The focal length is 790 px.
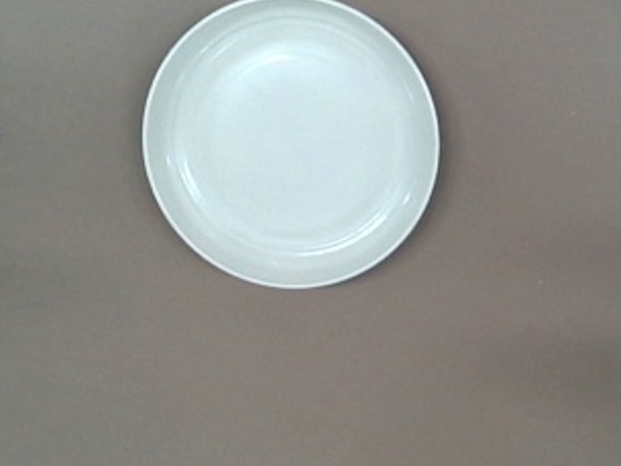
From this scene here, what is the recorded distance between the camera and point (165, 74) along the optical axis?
1.749 feet

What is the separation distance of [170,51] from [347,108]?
12.2 cm

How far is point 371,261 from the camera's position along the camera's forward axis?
0.549m

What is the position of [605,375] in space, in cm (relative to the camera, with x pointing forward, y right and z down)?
(56.6, 21.9, 10.6)

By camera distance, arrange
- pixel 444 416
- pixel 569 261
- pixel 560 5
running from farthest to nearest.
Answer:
pixel 444 416 → pixel 569 261 → pixel 560 5

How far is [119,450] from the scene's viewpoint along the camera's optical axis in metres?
0.631

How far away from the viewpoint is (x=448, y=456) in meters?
0.597

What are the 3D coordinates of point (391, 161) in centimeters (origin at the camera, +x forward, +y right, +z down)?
(54.3, 5.7, -4.9)

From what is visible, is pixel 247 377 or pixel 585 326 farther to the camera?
pixel 247 377

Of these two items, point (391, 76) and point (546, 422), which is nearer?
point (391, 76)

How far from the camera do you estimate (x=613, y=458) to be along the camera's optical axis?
0.581 meters

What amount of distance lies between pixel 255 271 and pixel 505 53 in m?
0.231

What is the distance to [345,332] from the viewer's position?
1.919 ft

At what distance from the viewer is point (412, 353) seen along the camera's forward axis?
0.582 metres

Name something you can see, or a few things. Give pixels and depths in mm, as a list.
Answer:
- beige plate (290,143): 552 mm

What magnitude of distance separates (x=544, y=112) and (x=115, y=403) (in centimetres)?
38.7

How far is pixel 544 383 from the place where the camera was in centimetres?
57.3

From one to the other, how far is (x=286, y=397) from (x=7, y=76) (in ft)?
1.000
